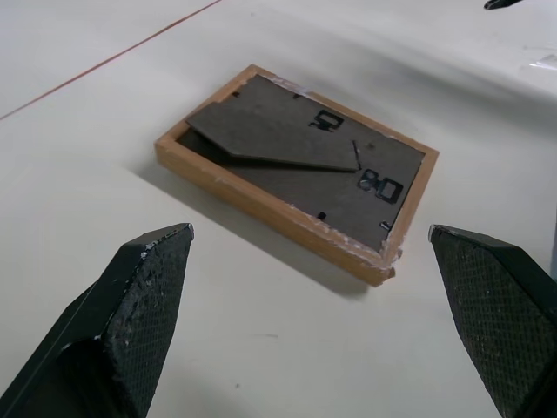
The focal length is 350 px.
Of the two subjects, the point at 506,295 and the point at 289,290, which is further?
the point at 289,290

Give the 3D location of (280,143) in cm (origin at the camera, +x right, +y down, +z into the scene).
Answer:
(0.1, -4.4, 22.6)

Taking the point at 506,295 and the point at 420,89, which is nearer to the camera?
the point at 506,295

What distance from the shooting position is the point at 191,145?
0.716 ft

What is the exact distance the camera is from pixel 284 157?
217 millimetres

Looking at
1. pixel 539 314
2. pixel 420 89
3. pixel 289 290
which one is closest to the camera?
pixel 539 314

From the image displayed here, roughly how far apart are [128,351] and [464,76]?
16.22 inches

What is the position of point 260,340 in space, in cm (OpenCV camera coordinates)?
(-0.9, 6.6, 17.3)

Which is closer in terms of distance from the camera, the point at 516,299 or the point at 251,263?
the point at 516,299

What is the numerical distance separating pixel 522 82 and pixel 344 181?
302 millimetres

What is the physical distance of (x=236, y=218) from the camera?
0.727 ft

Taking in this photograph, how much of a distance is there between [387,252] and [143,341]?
152 millimetres

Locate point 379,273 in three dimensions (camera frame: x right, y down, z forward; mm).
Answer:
(55, 34, 186)

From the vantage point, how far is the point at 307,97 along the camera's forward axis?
26.5cm

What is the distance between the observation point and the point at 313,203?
205 millimetres

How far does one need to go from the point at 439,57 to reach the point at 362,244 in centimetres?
29.7

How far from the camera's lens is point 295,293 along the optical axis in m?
0.196

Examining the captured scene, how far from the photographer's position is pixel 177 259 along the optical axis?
0.087m

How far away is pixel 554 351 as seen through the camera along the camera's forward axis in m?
0.056

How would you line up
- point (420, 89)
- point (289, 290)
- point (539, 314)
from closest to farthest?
point (539, 314) < point (289, 290) < point (420, 89)

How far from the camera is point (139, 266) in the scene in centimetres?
6.8

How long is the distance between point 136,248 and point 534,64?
19.86 inches

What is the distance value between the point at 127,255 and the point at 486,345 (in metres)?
0.080
